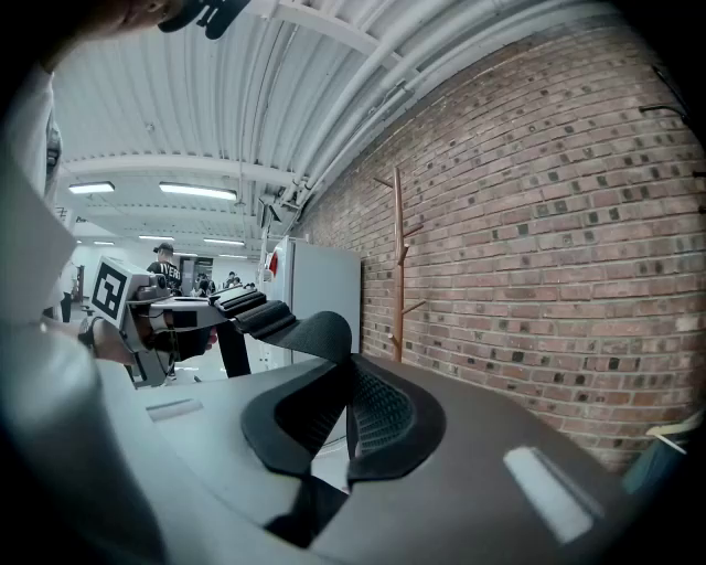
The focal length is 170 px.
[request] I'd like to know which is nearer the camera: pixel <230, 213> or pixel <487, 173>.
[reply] pixel <487, 173>
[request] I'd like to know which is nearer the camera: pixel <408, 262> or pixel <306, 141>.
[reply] pixel <408, 262>
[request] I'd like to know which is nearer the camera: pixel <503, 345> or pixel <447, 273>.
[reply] pixel <503, 345>
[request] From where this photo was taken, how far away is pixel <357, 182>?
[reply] around 1.388 meters
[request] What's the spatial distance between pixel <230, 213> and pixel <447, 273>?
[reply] around 4.467 meters
